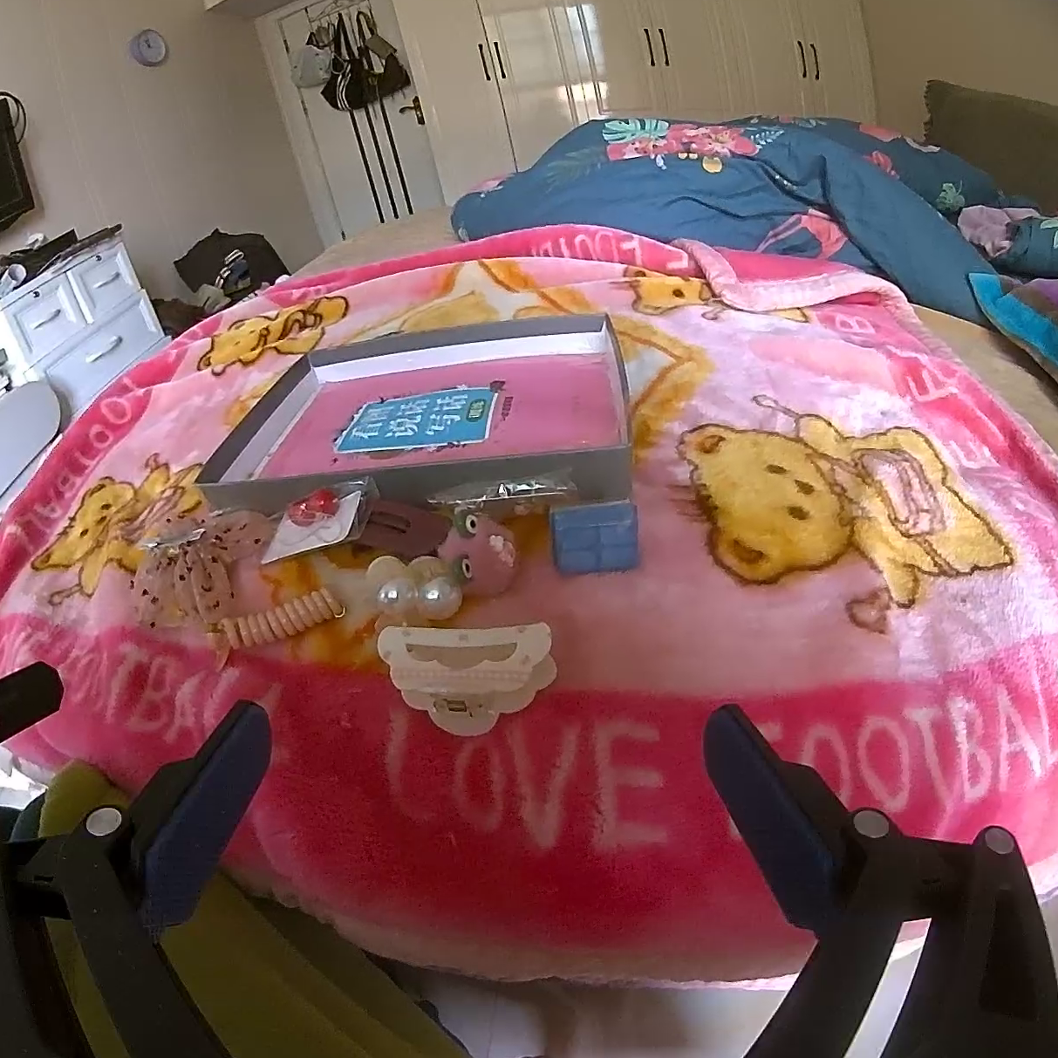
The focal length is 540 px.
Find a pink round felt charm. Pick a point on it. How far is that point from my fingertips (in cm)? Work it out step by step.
Where the fingertips would meet: pixel (492, 708), depth ≈ 12.9 cm
Pink round felt charm: pixel (488, 549), depth ≈ 26.3 cm
Forward = object depth − fingertip depth = 26.3 − 12.9 = 13.4 cm
Right of the fingertips ≈ -0.1 cm
Down from the fingertips ≈ -4.2 cm
Distance = √(forward² + right² + down²) = √(13.4² + (-0.1)² + (-4.2)²) = 14.0 cm
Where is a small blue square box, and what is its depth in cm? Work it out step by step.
Location: (595, 534)
Opposite edges: (552, 543), (637, 534)
Size in the image = √((637 − 552)² + (543 − 534)²) = 85 px
True size ≈ 4.3 cm
Distance = focal length × true size ÷ size in the image = 540 × 4.3 ÷ 85 = 27.3 cm
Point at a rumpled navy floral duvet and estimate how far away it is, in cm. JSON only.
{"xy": [736, 179], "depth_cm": 51.8}
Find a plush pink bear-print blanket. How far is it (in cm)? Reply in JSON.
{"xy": [885, 685], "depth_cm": 18.9}
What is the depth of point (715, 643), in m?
0.226
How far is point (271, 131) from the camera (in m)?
2.269
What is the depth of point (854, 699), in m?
0.190
